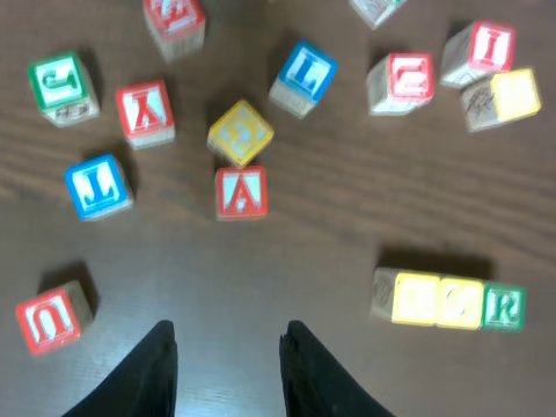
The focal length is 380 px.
Would the yellow block located at (x=242, y=132) go between two walls 2 cm apart?
Answer:
No
the depth at the yellow block located at (x=242, y=132)?
Answer:
23.3 cm
